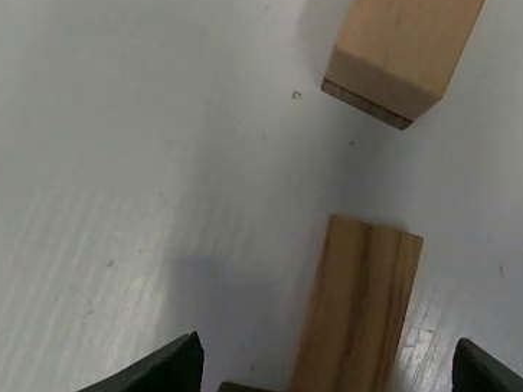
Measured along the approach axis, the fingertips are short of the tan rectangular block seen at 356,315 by 0.020 metres.
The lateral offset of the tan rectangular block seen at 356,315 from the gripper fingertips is 0.009 metres right.
